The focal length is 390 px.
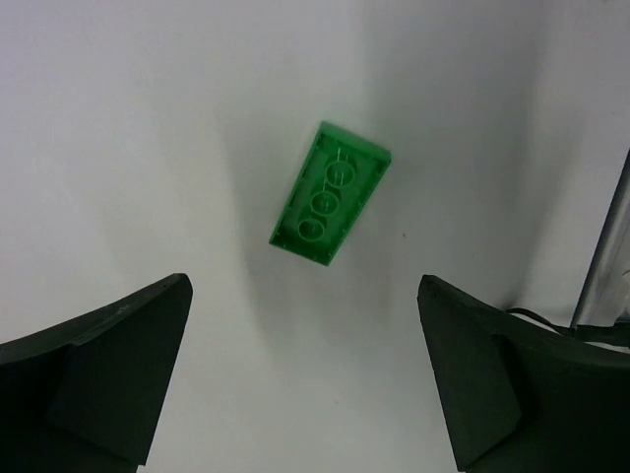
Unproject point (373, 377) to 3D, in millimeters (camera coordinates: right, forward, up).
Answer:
(38, 263, -93)

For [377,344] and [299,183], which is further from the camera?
[377,344]

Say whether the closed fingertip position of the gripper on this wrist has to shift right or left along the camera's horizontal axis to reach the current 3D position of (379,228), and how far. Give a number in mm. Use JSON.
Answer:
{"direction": "right", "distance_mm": 36}

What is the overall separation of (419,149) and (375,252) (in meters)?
0.059

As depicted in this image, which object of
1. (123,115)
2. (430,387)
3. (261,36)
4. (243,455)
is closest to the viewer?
(261,36)

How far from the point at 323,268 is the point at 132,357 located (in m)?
0.118

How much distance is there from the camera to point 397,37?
139 mm

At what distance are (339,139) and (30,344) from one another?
12.3cm

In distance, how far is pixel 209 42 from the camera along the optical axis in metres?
0.147

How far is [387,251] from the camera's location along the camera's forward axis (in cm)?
19.7

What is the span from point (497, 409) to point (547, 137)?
4.65 inches

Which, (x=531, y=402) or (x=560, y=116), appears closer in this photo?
(x=531, y=402)

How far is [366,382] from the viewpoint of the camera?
268 millimetres

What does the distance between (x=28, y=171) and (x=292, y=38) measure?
5.97 inches

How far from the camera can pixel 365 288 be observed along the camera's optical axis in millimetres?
214

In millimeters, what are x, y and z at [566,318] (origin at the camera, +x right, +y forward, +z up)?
(138, 210, -42)

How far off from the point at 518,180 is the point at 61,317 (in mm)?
292

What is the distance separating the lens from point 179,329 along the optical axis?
0.142 meters

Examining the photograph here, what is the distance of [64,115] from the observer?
17.2cm

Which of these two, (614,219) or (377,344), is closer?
(614,219)

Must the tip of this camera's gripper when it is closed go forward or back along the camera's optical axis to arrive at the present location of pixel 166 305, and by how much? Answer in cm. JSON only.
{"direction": "back", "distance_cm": 2.0}

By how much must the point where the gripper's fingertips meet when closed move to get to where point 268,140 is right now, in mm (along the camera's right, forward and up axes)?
(-16, 19, 61)

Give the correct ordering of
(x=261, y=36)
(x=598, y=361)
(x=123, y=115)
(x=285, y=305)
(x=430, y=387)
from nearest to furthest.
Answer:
(x=598, y=361), (x=261, y=36), (x=123, y=115), (x=285, y=305), (x=430, y=387)

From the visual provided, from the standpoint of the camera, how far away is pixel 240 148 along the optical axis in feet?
0.564

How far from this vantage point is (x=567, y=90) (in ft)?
0.469

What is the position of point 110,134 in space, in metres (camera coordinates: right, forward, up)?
(-0.095, 0.175, 0.049)

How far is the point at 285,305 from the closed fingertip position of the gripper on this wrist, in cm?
8.4
